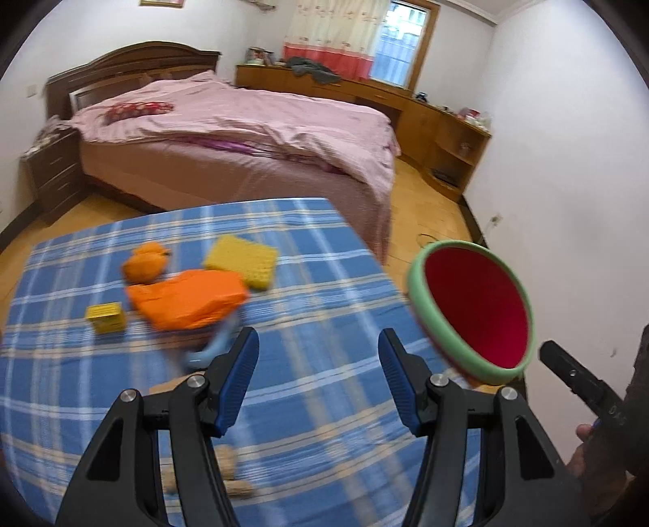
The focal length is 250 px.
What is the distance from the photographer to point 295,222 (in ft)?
1.207

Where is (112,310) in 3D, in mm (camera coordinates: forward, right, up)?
(171, -197, -40)

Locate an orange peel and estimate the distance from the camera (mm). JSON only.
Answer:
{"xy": [146, 266], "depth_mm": 225}

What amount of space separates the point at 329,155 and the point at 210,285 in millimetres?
645

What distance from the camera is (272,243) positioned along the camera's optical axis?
1.058 feet

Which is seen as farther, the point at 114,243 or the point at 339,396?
the point at 114,243

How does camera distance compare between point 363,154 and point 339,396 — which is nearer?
point 339,396

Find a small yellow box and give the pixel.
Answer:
[106,318]

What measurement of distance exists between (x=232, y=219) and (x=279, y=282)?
0.444ft

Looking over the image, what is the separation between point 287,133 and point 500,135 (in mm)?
1890

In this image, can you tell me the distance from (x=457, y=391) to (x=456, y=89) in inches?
140.89

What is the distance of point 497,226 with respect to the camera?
138.9 centimetres

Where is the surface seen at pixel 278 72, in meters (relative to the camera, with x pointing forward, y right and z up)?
(2.424, -0.549, 2.492)

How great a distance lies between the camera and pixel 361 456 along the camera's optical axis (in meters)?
0.160

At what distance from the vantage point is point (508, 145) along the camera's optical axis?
1.337m

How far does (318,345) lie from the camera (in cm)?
23.2

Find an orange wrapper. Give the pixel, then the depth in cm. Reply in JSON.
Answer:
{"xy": [189, 300], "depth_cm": 19.5}

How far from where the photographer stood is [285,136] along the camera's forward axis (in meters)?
0.763

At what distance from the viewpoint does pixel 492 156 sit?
1.602 meters

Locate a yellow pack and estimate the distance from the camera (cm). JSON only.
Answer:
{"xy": [243, 260], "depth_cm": 27.4}

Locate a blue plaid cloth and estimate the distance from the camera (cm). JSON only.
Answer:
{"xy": [316, 260], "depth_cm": 31.7}

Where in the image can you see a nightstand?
(53, 170)

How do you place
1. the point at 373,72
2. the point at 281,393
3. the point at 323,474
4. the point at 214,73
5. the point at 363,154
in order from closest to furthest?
the point at 323,474
the point at 281,393
the point at 363,154
the point at 214,73
the point at 373,72
